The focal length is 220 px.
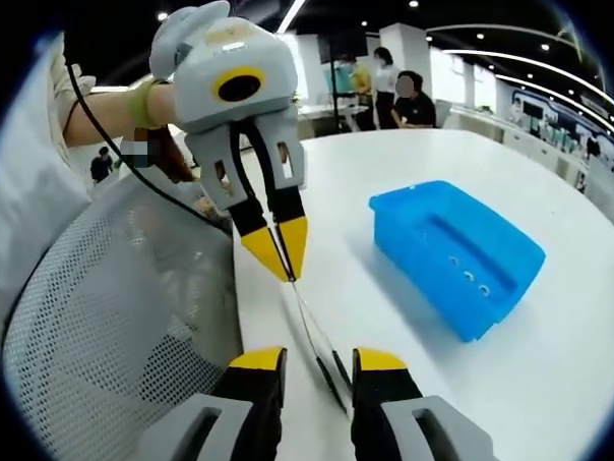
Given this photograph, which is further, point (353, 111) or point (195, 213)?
point (353, 111)

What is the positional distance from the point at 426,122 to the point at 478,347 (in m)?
2.110

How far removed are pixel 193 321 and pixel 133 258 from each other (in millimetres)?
85

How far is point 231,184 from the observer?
13.9cm

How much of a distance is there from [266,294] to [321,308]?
0.187 ft

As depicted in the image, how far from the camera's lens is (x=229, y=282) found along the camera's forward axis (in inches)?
9.30

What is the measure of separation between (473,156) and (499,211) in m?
0.350

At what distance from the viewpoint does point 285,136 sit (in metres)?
0.142

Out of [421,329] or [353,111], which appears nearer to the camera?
[421,329]

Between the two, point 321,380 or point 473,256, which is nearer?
point 321,380

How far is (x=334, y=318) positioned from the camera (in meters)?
0.170

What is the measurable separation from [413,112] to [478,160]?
1.570 metres

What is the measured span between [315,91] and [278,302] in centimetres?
443.3

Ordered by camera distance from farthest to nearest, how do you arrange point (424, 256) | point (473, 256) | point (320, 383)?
point (473, 256) → point (424, 256) → point (320, 383)

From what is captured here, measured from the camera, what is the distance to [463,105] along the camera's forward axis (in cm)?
354.9

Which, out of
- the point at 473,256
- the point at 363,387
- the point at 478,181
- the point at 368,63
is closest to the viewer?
the point at 363,387

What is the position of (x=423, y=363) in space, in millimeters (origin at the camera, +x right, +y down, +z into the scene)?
(86, 98, 120)

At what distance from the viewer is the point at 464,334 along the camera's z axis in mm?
121

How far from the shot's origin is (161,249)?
18.6 cm

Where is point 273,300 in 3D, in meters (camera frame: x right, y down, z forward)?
(-0.032, 0.066, 0.194)

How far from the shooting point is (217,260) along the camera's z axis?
0.245 meters

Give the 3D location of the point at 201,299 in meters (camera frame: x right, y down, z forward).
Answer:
(-0.110, 0.069, 0.195)

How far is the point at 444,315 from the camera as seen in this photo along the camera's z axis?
143 millimetres
